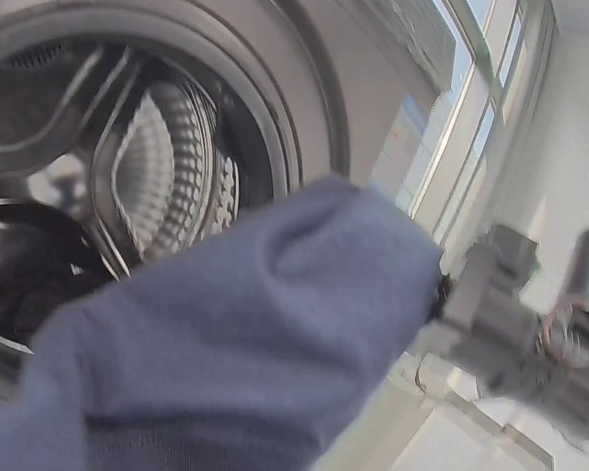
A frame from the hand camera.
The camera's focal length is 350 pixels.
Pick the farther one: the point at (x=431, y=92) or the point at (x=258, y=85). The point at (x=431, y=92) is the more distant one.
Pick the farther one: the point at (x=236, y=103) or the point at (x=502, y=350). The point at (x=236, y=103) is the more distant one.
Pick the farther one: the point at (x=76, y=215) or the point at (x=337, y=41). The point at (x=76, y=215) is the more distant one.
